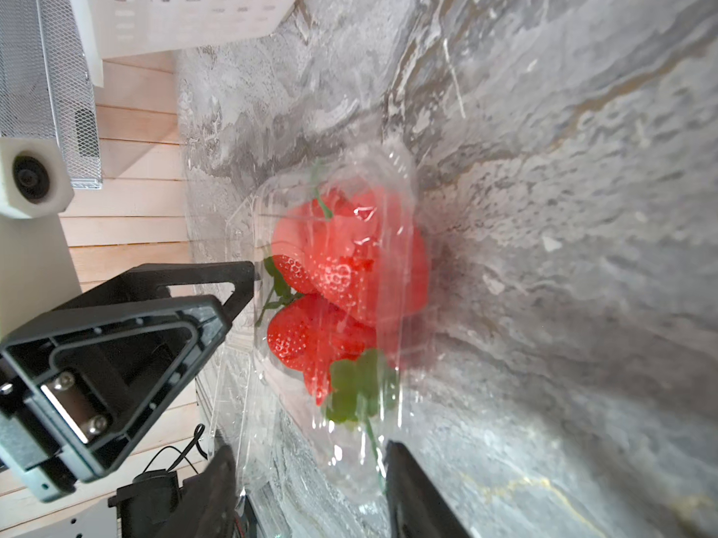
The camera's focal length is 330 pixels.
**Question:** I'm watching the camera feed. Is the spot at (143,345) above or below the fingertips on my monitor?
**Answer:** Above

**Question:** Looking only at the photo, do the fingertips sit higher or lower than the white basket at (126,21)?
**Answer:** Lower

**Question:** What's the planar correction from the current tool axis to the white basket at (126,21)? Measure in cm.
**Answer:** Left: 8.6 centimeters, then up: 11.9 centimeters

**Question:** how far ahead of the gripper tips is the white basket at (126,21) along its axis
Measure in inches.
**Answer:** 4.6 inches

